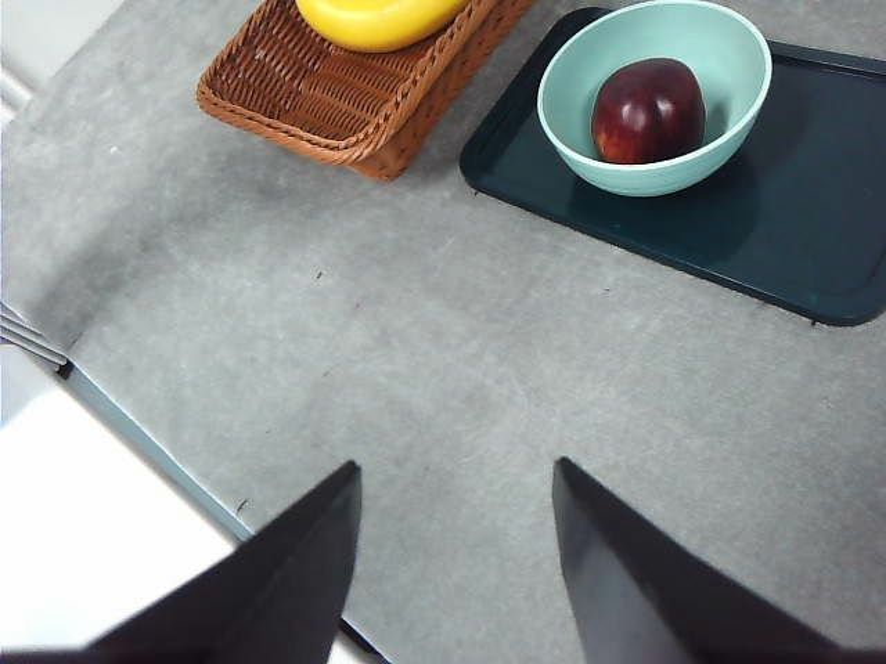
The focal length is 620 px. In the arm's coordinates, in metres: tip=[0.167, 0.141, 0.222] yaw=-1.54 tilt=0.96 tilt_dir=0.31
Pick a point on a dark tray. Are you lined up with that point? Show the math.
Dark tray: at (785, 227)
Spot straight below the gripper: (614, 606)
Error right in the image: about 0.113 m
Error up in the image: about 0.182 m
Image right, in the arm's axes = (cos(yaw), sin(yaw)) = (cos(-1.54), sin(-1.54)) = (0.031, -1.000)
Image up, in the arm's axes = (-sin(yaw), cos(yaw)) = (1.000, 0.031)
Move = error right * image right + error up * image up = 0.113 * (0.031, -1.000) + 0.182 * (1.000, 0.031) = (0.186, -0.107) m
Goal = tip + move = (0.167, 0.141) + (0.186, -0.107) = (0.353, 0.034) m
Length of the move = sqrt(0.186^2 + (-0.107)^2) = 0.215 m
Lined up (within 0.02 m)? 0.215 >= 0.02, so no
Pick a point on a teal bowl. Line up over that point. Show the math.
Teal bowl: at (697, 33)
Spot straight below the gripper: (614, 606)
Error right in the image: about 0.090 m
Error up in the image: about 0.289 m
Image right, in the arm's axes = (cos(yaw), sin(yaw)) = (cos(-1.54), sin(-1.54)) = (0.031, -1.000)
Image up, in the arm's axes = (-sin(yaw), cos(yaw)) = (1.000, 0.031)
Move = error right * image right + error up * image up = 0.090 * (0.031, -1.000) + 0.289 * (1.000, 0.031) = (0.292, -0.081) m
Goal = tip + move = (0.167, 0.141) + (0.292, -0.081) = (0.459, 0.060) m
Length of the move = sqrt(0.292^2 + (-0.081)^2) = 0.303 m
Lined up to begin with (within 0.02 m)? 0.303 >= 0.02, so no
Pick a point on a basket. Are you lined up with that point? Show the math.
Basket: at (319, 114)
Spot straight below the gripper: (614, 606)
Error right in the image: about -0.180 m
Error up in the image: about 0.360 m
Image right, in the arm's axes = (cos(yaw), sin(yaw)) = (cos(-1.54), sin(-1.54)) = (0.031, -1.000)
Image up, in the arm's axes = (-sin(yaw), cos(yaw)) = (1.000, 0.031)
Move = error right * image right + error up * image up = -0.180 * (0.031, -1.000) + 0.360 * (1.000, 0.031) = (0.354, 0.191) m
Goal = tip + move = (0.167, 0.141) + (0.354, 0.191) = (0.521, 0.332) m
Length of the move = sqrt(0.354^2 + 0.191^2) = 0.402 m
Lined up (within 0.02 m)? 0.402 >= 0.02, so no
